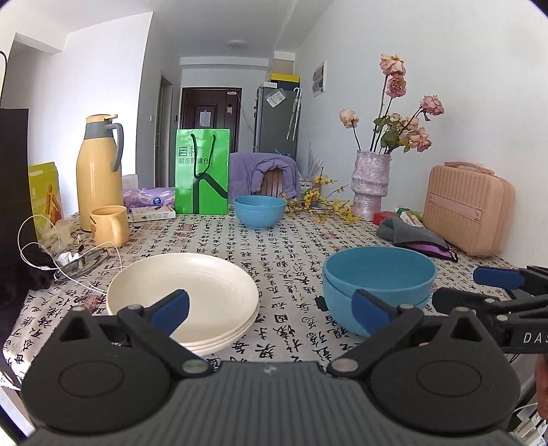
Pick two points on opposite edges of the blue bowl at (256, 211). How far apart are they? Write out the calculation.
True size: about 12.6 cm
Opposite edges: (235, 212), (284, 212)
Apparent size = 284 - 235 = 49 px
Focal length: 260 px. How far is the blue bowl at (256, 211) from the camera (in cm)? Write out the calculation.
Depth = focal length * true size / apparent size = 260 * 12.6 / 49 = 66.9 cm
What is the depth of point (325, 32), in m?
2.002
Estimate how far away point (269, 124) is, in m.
3.122
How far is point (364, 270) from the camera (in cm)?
34.6
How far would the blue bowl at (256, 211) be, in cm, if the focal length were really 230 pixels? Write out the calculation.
Depth = focal length * true size / apparent size = 230 * 12.6 / 49 = 59.1 cm
